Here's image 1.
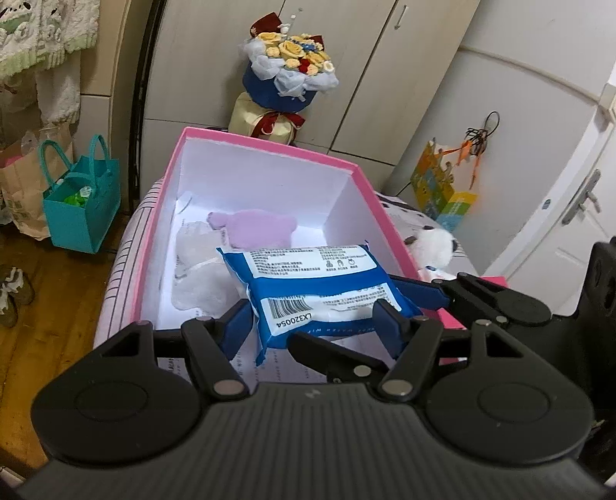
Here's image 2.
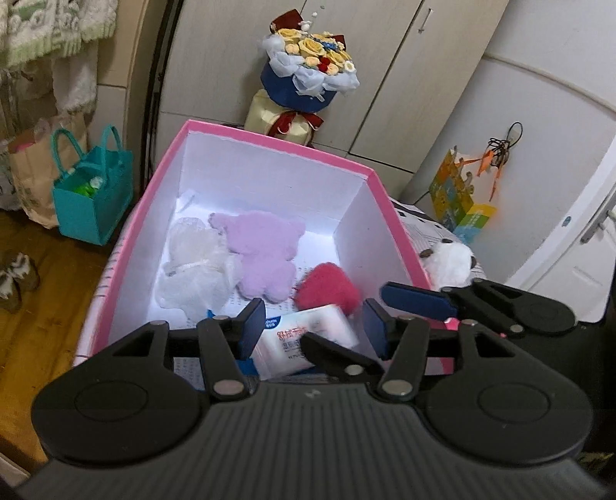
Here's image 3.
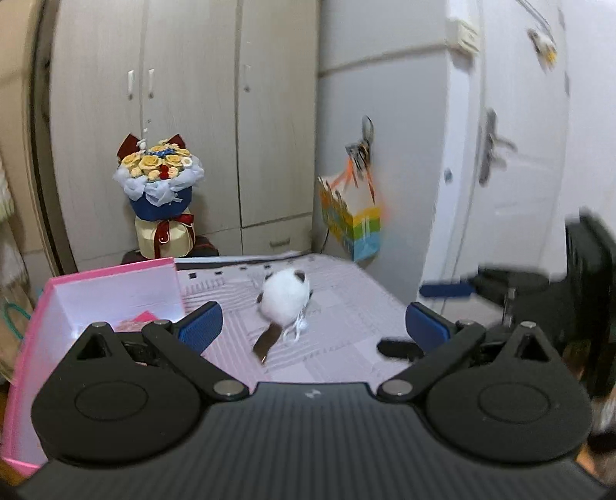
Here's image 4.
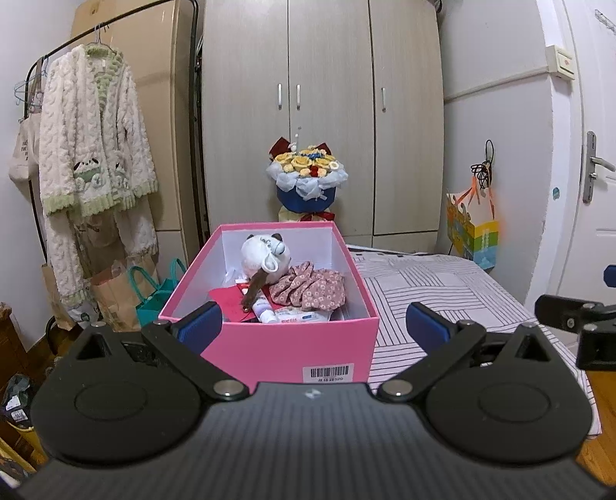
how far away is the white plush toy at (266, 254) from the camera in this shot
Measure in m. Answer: 0.393 m.
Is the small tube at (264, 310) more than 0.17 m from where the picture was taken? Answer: Yes.
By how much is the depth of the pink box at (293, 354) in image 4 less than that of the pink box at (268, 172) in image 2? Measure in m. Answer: 0.048 m.
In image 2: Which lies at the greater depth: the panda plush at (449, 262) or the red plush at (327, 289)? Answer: The panda plush.
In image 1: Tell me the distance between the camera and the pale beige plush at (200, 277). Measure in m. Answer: 0.242 m.
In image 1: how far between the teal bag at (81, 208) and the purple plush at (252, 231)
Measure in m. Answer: 0.641 m.
